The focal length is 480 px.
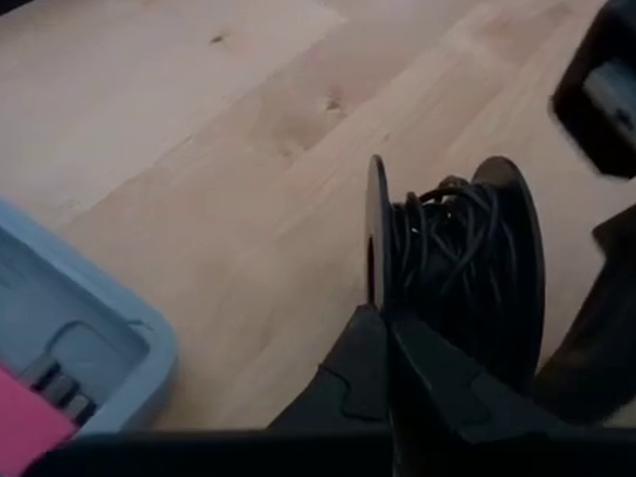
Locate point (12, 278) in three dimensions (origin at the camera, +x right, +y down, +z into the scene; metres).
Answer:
(-0.098, 0.013, 0.159)

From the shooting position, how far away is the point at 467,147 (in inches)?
8.08

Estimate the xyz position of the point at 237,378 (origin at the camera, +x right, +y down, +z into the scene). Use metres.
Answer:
(-0.025, 0.043, 0.150)

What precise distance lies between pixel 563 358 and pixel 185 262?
0.123 m

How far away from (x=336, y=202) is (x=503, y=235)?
0.081 meters

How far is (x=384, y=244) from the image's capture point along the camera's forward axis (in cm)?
11.5

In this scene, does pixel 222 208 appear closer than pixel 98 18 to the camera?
Yes

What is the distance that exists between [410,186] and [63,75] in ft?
0.534

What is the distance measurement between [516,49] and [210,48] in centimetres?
15.5

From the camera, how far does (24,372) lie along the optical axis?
0.437ft

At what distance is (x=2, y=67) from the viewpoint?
22.4 centimetres

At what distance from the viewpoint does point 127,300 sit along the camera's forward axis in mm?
134

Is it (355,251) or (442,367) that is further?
(355,251)

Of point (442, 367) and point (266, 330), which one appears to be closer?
point (442, 367)

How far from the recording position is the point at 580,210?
189 mm

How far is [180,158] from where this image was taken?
0.198m

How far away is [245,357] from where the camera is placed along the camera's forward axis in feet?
0.503
